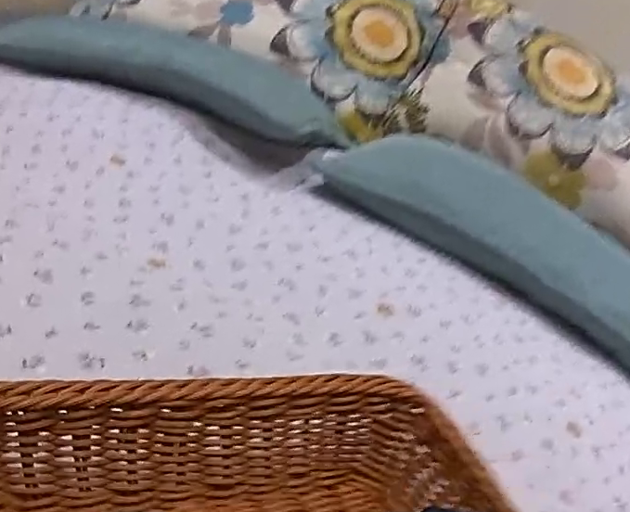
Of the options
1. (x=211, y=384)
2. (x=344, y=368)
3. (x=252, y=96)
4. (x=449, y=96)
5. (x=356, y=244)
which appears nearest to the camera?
(x=211, y=384)

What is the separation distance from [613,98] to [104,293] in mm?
855

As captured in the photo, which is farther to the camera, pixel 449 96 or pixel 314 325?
pixel 449 96

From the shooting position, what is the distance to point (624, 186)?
815mm

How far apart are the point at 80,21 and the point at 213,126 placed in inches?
14.59

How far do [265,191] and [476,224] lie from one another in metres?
0.266

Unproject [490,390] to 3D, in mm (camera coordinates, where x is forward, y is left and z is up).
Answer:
(504, -165, -118)

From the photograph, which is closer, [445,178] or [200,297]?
[200,297]

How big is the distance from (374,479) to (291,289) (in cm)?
25.4

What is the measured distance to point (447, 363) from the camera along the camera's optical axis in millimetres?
518

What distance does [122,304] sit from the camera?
0.395 meters

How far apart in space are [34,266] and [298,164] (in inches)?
18.86

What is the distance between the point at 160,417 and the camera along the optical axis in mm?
241

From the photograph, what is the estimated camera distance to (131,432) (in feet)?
0.770

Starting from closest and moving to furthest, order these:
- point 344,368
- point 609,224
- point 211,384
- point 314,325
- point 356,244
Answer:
point 211,384 < point 344,368 < point 314,325 < point 356,244 < point 609,224

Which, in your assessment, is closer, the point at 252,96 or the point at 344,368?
the point at 344,368

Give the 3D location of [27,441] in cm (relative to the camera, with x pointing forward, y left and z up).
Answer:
(20.9, 12.1, -7.4)

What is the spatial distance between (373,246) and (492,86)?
421mm

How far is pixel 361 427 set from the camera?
1.004 feet

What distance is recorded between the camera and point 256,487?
10.73 inches

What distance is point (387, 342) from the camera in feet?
1.674

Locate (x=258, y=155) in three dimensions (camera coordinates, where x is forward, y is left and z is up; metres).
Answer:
(0.784, 0.074, 0.141)

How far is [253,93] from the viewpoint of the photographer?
749 mm
